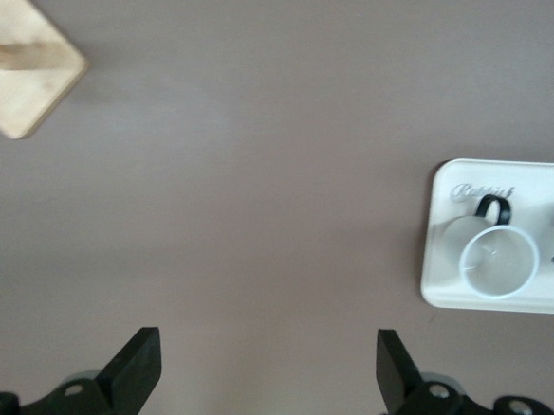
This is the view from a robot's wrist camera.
Prompt: How far must the jaws travel forward to reach the level of the black handle near (504, 217)? Report lengths in inches. Just the number.
Response: 11.5

Prompt: From the wrist cam's point of view, where is the black handle near (504, 217) relative to the gripper's aim, horizontally and vertically? Report lengths in inches. Just the number. Count right and up as positive.
Response: 10.8, 1.1

